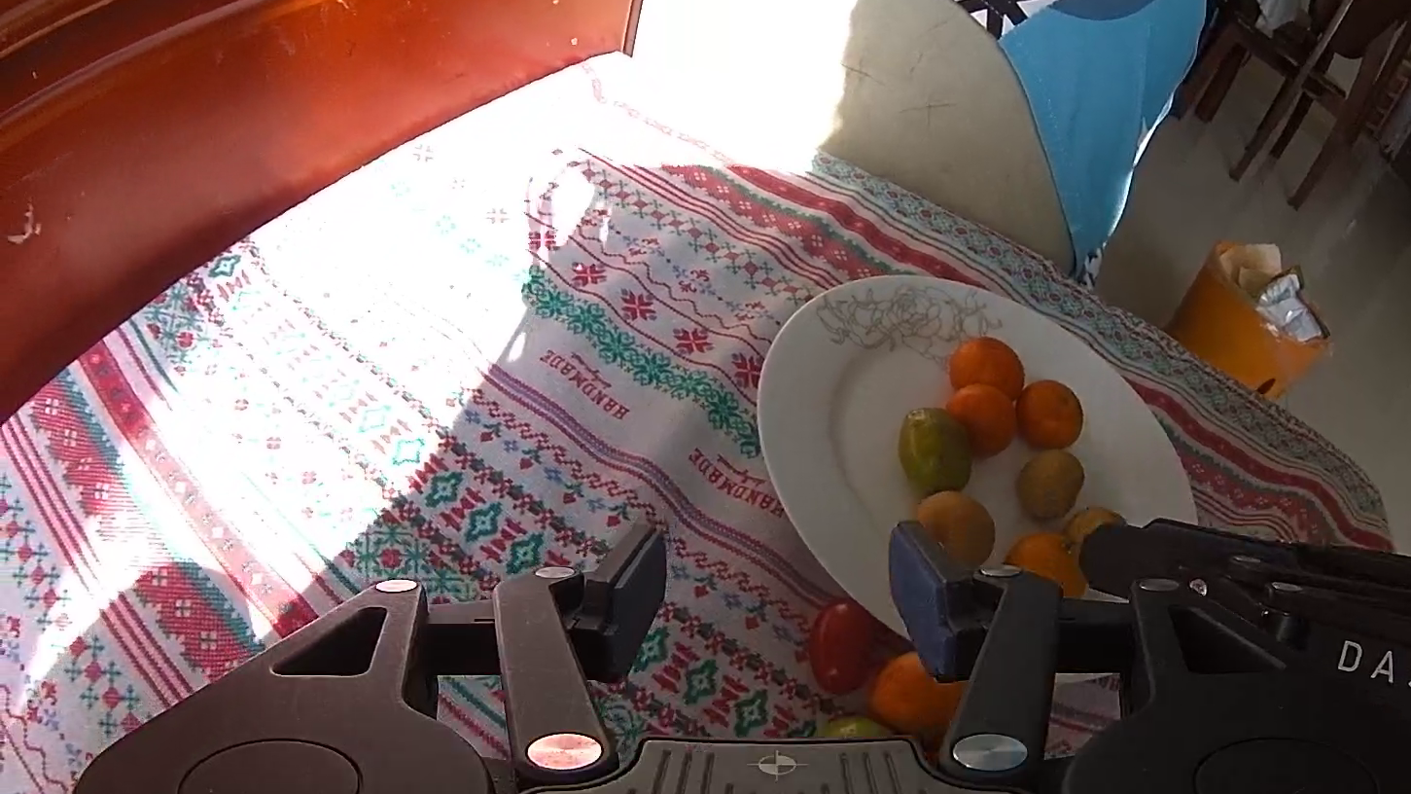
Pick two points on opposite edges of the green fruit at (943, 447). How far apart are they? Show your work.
Real size ≈ 2.7 cm
Edges: (898, 455), (969, 444)
Size in the image = √((969 − 898)² + (455 − 444)²) = 72 px
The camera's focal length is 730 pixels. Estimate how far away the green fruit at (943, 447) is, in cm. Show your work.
Depth = focal length × real size / size in the image = 730 × 2.7 / 72 = 27.4 cm
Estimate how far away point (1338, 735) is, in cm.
5.1
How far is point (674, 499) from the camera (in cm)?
24.0
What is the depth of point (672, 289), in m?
0.31
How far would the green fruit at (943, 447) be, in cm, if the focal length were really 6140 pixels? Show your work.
Depth = focal length × real size / size in the image = 6140 × 2.7 / 72 = 230.2 cm
